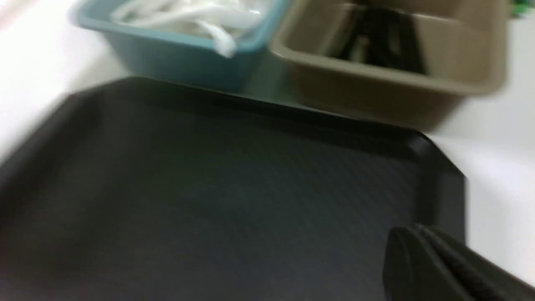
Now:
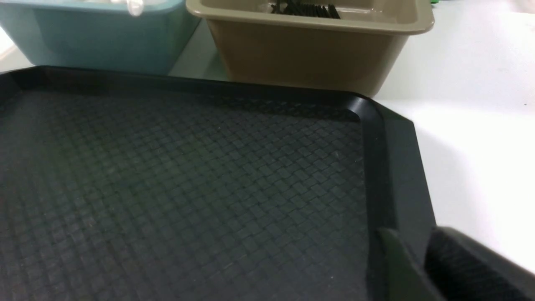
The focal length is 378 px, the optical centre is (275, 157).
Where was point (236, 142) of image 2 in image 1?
[299, 174]
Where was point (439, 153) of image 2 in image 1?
[491, 205]
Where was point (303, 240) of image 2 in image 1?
[349, 283]
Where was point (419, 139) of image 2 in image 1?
[474, 187]
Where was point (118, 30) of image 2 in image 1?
[204, 58]
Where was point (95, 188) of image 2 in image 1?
[180, 208]
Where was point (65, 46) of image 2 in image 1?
[157, 63]
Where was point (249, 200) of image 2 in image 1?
[306, 237]
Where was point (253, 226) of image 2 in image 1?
[307, 263]
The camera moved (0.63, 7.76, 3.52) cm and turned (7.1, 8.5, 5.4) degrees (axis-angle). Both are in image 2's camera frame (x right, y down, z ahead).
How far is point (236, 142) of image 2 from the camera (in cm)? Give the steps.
Match in image 1: (299, 174)
Lens distortion: small
Without the rotation = (299, 174) rotated by (-7.1, -8.5, -5.4) degrees = (247, 222)
Shift in y = 222 − 142 = 80 px
Pixels from centre = 222 − 157 = 65 px
Depth = (focal length × move down − pixels from centre × move ahead) ÷ shift = (378 × 7.76 − 65 × 3.52) ÷ 80 = (2933.28 − 228.8) ÷ 80 = 2704.48 ÷ 80 = 33.8 cm
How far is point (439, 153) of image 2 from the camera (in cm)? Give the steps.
Match in image 1: (491, 205)
Lens distortion: small
Without the rotation = (491, 205) rotated by (-7.1, -8.5, -5.4) degrees = (431, 231)
Shift in y = 231 − 153 = 78 px
Pixels from centre = 231 − 157 = 74 px
Depth = (focal length × move down − pixels from centre × move ahead) ÷ shift = (378 × 7.76 − 74 × 3.52) ÷ 78 = (2933.28 − 260.48) ÷ 78 = 2672.8 ÷ 78 = 34.3 cm
